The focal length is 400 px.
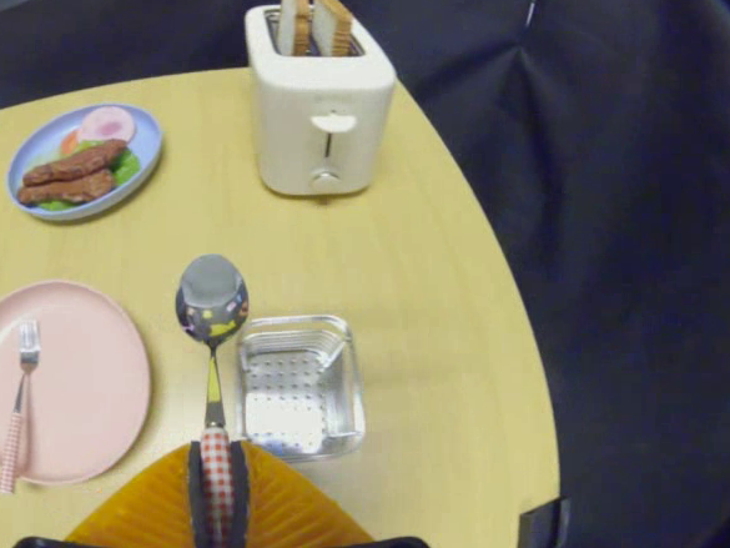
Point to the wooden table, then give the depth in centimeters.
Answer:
(422,239), 43.0 centimeters

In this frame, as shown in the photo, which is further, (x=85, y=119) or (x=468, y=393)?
(x=85, y=119)

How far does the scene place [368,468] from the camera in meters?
0.284

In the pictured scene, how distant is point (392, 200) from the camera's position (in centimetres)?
45.0

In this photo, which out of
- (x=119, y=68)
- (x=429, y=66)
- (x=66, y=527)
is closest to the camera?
(x=66, y=527)

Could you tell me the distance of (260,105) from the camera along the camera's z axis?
0.320 m

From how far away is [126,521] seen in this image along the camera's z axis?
0.069m

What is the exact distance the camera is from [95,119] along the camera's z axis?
40.1cm

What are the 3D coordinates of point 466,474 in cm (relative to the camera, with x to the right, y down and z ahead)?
(10.2, 19.0, 29.6)

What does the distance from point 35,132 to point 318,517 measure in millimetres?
562

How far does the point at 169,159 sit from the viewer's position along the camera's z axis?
419mm

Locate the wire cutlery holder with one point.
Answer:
(300, 385)

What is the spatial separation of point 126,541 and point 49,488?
0.272 meters

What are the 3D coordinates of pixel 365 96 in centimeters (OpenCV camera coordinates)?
(1.0, -16.7, 30.8)

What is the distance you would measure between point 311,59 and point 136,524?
1.194ft

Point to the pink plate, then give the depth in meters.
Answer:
(92, 413), 0.249 meters

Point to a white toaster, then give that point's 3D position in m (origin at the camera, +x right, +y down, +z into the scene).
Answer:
(318, 109), at (-0.030, -0.156, 0.309)

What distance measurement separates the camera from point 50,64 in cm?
45.3

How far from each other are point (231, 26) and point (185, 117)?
10.98 inches

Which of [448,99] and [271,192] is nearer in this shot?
[271,192]

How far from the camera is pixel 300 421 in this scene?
286mm
